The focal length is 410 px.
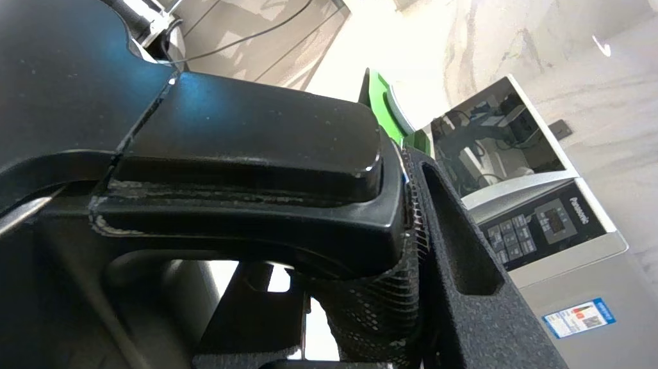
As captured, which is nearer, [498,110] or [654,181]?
[498,110]

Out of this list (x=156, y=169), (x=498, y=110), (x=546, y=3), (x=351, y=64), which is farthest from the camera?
(x=546, y=3)

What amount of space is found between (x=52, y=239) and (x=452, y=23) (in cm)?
153.8

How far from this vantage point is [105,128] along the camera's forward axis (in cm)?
6.7

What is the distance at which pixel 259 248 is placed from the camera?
0.07 m

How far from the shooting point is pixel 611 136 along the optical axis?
1009mm

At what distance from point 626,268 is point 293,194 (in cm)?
47.2

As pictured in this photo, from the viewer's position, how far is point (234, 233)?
2.62 inches

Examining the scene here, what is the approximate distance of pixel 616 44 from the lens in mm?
1256

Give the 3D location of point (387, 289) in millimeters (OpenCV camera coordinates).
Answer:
(10, 19, 73)

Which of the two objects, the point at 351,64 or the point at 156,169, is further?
the point at 351,64

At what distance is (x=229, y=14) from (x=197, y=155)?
59.47 inches

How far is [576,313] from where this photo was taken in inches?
18.06

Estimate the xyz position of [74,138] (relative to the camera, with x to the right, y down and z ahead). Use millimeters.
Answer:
(-40, -7, 64)

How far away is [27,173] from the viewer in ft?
0.20

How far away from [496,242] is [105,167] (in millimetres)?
492

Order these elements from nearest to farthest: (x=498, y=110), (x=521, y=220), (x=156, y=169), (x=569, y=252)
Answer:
(x=156, y=169) < (x=569, y=252) < (x=521, y=220) < (x=498, y=110)

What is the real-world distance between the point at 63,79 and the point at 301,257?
0.05 meters

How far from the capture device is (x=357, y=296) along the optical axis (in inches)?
2.93

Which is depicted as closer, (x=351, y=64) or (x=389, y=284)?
(x=389, y=284)

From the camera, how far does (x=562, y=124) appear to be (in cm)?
115.5

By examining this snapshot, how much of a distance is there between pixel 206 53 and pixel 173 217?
62.13 inches

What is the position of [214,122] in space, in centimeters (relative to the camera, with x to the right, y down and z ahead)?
(-2.0, -1.1, 7.2)
